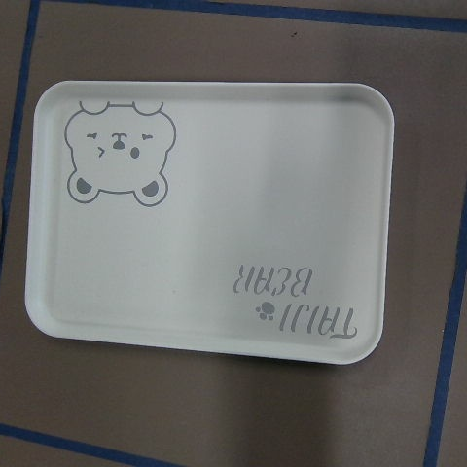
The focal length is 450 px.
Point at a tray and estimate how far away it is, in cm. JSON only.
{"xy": [210, 216], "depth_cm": 38.1}
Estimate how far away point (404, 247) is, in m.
0.360
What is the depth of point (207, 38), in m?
0.384
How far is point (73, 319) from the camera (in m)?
0.394
